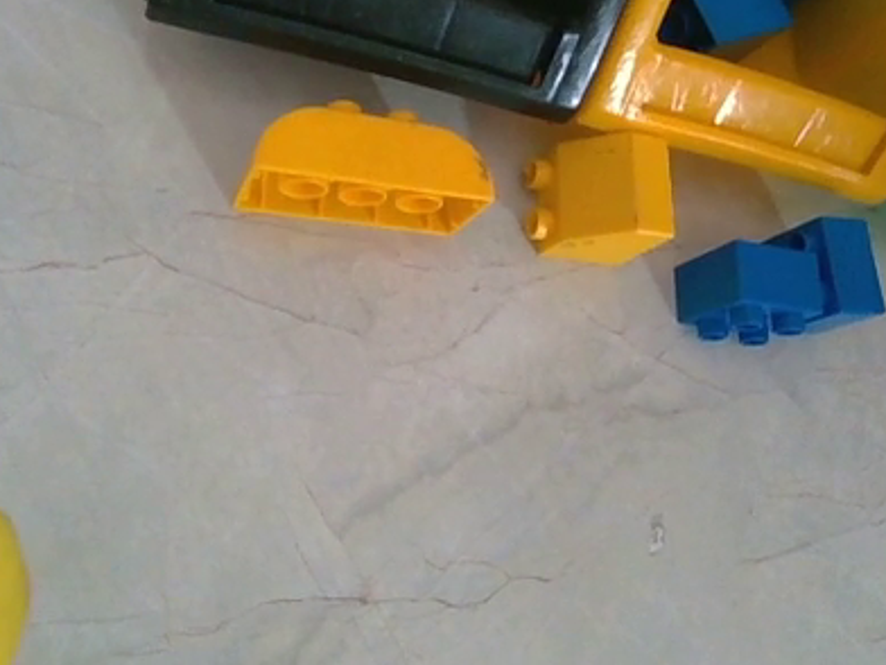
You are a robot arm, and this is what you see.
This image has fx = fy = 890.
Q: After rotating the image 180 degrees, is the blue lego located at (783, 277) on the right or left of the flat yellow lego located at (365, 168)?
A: Left
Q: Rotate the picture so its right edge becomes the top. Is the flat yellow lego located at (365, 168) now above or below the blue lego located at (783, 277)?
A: Below
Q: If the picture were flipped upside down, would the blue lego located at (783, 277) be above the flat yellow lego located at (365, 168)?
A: Yes
